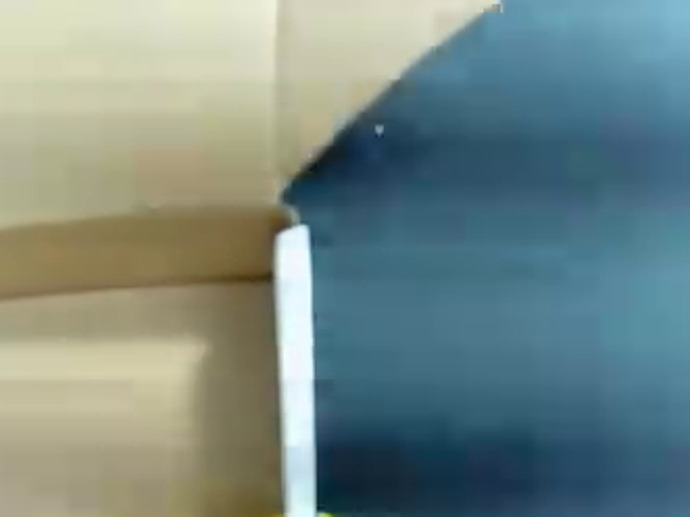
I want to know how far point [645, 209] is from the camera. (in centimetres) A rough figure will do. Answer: 14
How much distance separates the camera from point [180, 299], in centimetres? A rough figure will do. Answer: 11
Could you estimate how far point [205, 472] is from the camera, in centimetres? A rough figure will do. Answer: 10
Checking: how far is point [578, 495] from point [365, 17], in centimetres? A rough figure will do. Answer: 18
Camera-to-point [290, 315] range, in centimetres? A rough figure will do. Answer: 8
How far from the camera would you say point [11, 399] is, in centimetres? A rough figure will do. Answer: 9
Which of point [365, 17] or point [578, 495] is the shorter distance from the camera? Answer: point [578, 495]
